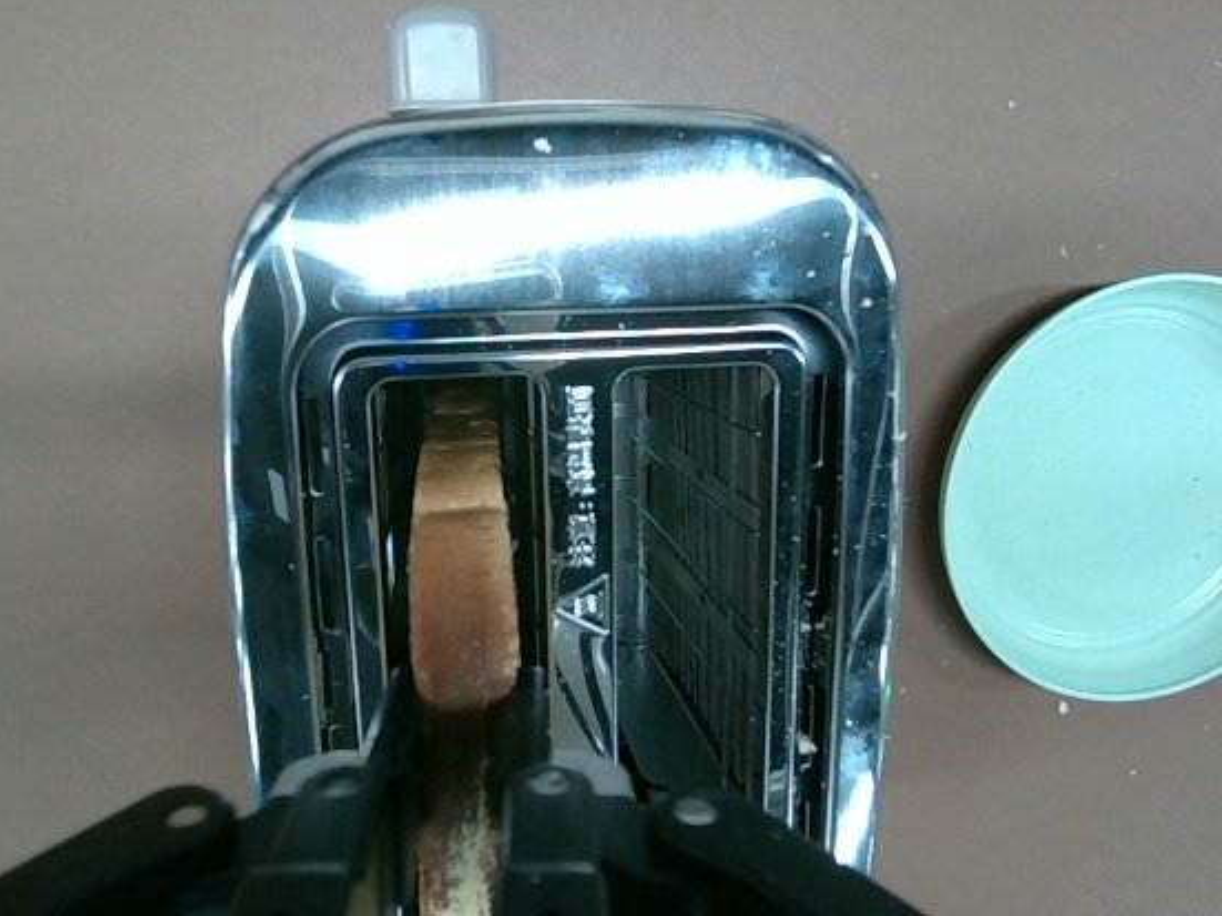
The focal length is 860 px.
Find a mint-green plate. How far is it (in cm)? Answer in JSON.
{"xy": [1081, 500], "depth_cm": 40.3}
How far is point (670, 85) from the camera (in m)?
0.36
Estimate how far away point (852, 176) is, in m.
0.19
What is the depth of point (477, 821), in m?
0.14
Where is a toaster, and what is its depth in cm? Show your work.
Pixel: (662, 282)
Edge pixels: (225, 394), (902, 467)
Apparent span = sqrt((902 - 225)^2 + (467 - 394)^2) = 681 px
Real span: about 15.0 cm
Depth = focal length * real span / apparent span = 860 * 15.0 / 681 = 18.9 cm
